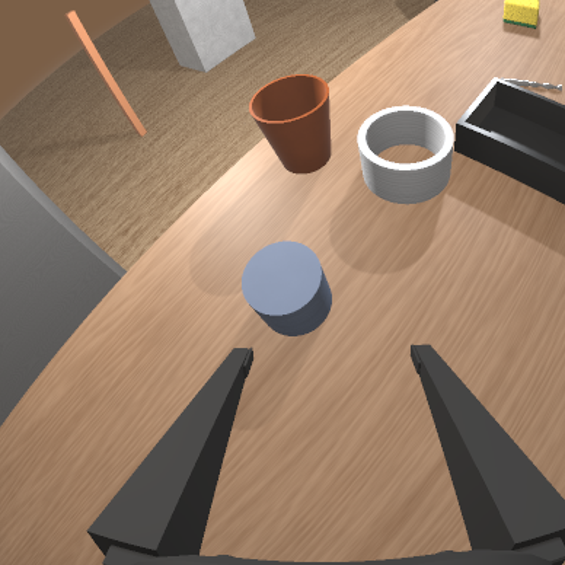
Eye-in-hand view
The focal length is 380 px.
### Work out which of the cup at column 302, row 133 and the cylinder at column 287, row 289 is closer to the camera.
The cylinder

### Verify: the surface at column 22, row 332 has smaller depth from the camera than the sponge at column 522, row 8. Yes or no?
No

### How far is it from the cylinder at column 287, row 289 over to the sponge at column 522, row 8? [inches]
23.1 inches

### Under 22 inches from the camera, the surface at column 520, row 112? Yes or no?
Yes

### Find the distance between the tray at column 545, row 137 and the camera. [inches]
12.8 inches

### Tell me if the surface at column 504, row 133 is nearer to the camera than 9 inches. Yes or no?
No

